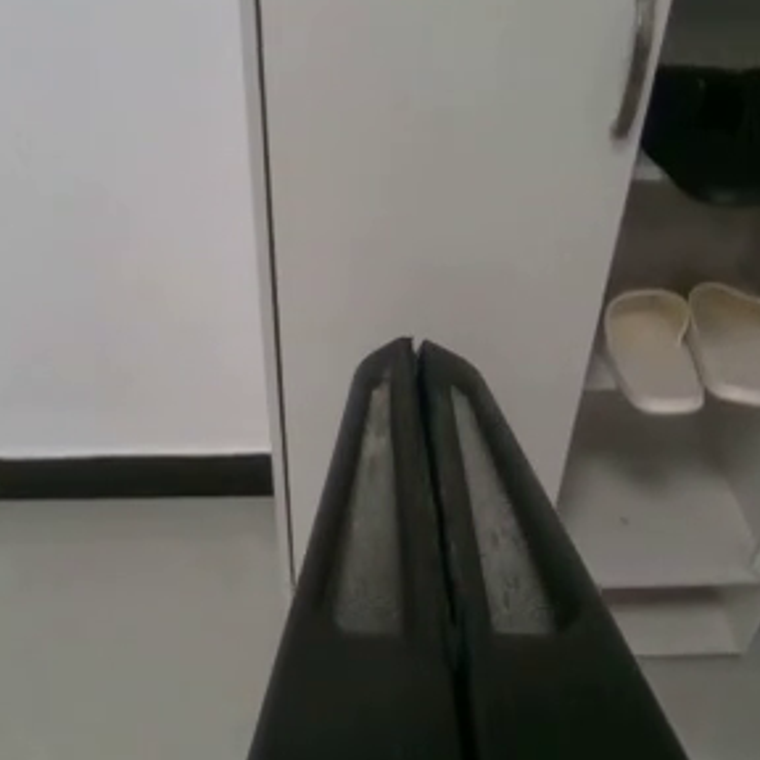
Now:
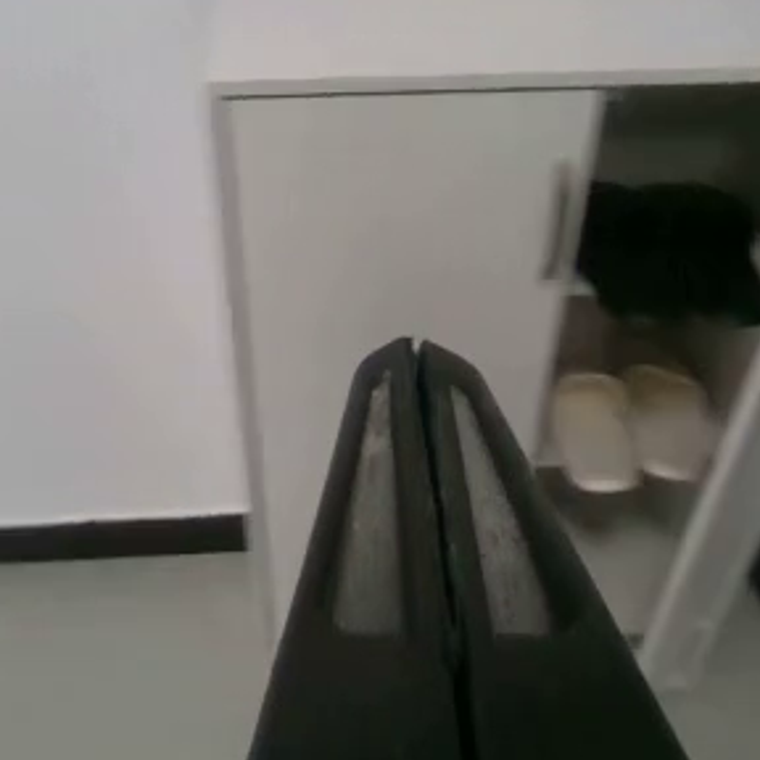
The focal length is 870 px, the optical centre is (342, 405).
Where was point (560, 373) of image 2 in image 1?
[620, 293]
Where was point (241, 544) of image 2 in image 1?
[267, 488]
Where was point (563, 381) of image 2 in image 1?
[616, 299]
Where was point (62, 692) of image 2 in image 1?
[66, 633]
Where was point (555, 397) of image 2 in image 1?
[608, 314]
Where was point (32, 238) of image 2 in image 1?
[47, 128]
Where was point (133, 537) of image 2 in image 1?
[149, 475]
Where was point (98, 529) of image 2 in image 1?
[113, 465]
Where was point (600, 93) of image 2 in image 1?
out of view
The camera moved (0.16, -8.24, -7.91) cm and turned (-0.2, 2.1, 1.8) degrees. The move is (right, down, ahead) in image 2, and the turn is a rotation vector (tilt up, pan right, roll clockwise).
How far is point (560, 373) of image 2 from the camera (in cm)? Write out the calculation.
In image 1: (620, 293)
Lens distortion: small
Without the rotation = (620, 293) rotated by (0.2, -2.1, -1.8) degrees = (582, 283)
Disparity in y = 283 − 373 = -90 px
Pixels from centre = 283 − 405 = -122 px
Depth = (focal length × move down − pixels from centre × move ahead) ÷ disparity = (870 × (-8.24) − (-122) × (-7.91)) ÷ (-90) = (-7168.8 − 965.02) ÷ (-90) = -8133.82 ÷ (-90) = 90.4 cm
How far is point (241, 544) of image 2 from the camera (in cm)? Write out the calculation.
In image 1: (267, 488)
Lens distortion: small
Without the rotation = (267, 488) rotated by (0.2, -2.1, -1.8) degrees = (237, 488)
Disparity in y = 488 − 544 = -56 px
Pixels from centre = 488 − 405 = 83 px
Depth = (focal length × move down − pixels from centre × move ahead) ÷ disparity = (870 × (-8.24) − 83 × (-7.91)) ÷ (-56) = (-7168.8 − (-656.53)) ÷ (-56) = -6512.27 ÷ (-56) = 116.3 cm
